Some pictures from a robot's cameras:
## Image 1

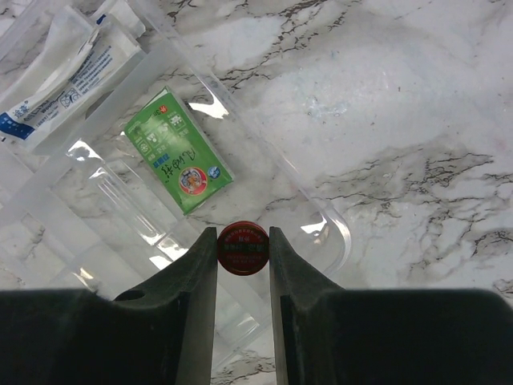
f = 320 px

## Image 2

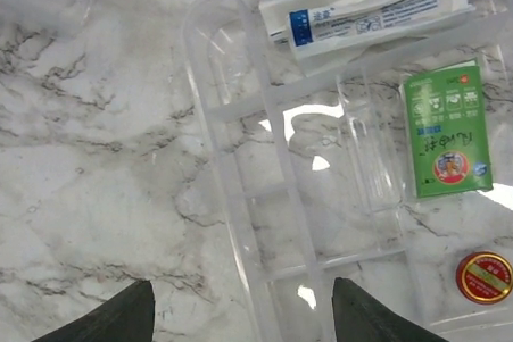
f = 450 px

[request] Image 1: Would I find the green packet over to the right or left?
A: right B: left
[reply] B
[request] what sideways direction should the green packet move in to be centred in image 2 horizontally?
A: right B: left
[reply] B
